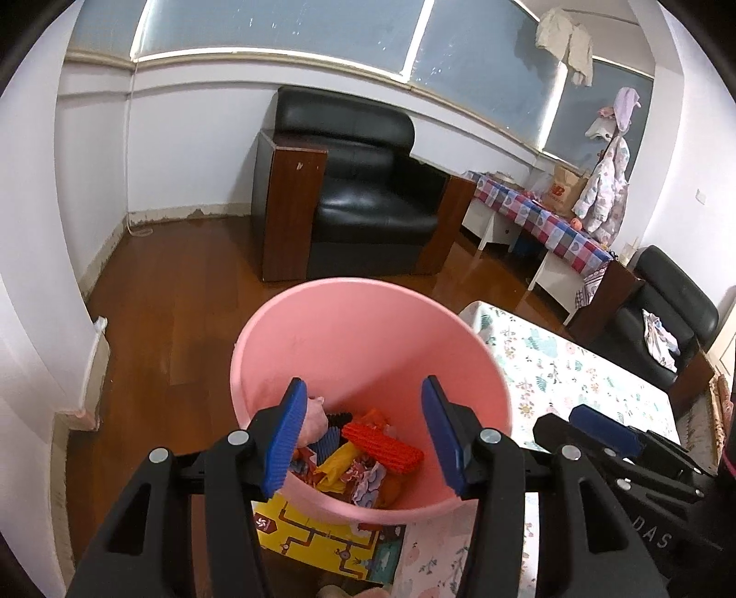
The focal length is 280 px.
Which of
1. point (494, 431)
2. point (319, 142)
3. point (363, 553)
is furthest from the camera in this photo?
point (319, 142)

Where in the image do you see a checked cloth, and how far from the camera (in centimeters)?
[543,216], 147.3 centimeters

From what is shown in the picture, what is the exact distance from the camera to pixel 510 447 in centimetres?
6.9

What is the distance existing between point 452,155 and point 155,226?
2046 mm

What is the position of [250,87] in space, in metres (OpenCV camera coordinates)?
(-0.610, -1.182, 1.041)

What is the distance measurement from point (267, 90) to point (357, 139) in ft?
1.915

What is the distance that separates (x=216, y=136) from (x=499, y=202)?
187.1cm

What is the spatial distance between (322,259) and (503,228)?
160.2 centimetres

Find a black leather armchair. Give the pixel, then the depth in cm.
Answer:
(364,193), 116.7 cm

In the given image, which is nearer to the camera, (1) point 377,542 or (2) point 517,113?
(1) point 377,542

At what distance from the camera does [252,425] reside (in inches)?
3.33

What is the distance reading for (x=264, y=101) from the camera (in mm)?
1134

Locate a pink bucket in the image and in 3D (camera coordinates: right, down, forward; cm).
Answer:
(368,341), at (0.2, 3.2, 32.3)

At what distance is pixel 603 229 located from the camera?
4.726 feet

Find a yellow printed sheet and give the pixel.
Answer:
(321, 543)

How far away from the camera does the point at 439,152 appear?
1753 millimetres

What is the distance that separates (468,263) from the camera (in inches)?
69.08

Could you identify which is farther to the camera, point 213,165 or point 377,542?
point 213,165

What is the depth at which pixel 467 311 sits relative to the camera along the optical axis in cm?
38.1

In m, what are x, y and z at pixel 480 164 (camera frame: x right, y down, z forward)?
(0.926, -1.198, 1.935)

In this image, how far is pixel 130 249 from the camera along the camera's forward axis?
41.11 inches
